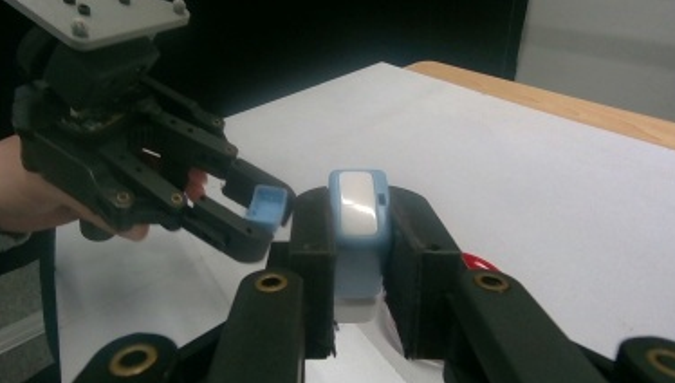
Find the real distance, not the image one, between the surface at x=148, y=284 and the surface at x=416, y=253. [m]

about 0.272 m

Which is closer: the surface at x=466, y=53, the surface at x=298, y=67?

the surface at x=298, y=67

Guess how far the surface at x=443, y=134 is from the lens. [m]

about 0.429 m

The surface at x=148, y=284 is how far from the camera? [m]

about 0.290 m

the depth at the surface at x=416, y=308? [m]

about 0.078 m

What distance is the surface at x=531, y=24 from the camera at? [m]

about 1.566 m

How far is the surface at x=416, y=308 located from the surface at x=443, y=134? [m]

about 0.375 m

